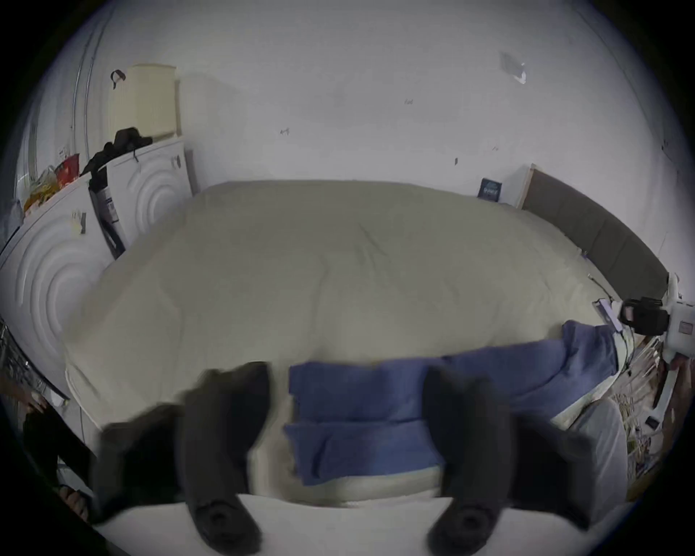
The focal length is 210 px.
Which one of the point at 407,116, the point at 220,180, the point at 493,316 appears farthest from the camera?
the point at 220,180

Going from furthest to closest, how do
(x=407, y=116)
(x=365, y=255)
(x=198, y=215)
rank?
(x=407, y=116)
(x=198, y=215)
(x=365, y=255)

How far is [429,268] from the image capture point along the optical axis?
1.358 ft

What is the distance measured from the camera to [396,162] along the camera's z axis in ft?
3.28

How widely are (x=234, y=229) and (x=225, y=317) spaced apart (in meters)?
0.32

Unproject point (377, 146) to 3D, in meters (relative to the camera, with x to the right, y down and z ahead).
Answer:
(0.154, -0.711, 0.945)

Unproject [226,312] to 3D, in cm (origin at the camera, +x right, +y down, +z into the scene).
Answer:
(-20.0, 5.6, 29.8)

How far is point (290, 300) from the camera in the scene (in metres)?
0.33

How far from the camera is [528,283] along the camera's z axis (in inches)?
15.83

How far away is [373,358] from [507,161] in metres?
1.47

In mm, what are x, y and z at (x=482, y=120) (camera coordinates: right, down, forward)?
(780, -921, 781)

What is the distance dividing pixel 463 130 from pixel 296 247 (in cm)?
116.3

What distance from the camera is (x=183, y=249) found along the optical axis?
1.420 feet

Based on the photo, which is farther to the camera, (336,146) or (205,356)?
(336,146)

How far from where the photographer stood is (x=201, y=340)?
254mm

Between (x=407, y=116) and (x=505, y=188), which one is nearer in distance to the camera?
(x=407, y=116)

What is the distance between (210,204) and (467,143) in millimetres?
1366

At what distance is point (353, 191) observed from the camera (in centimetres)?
82.0

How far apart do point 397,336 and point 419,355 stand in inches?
1.65

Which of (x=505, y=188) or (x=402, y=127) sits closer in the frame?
(x=402, y=127)

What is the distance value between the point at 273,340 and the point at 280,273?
0.480 ft

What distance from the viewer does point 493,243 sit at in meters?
0.54

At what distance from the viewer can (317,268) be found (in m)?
0.39
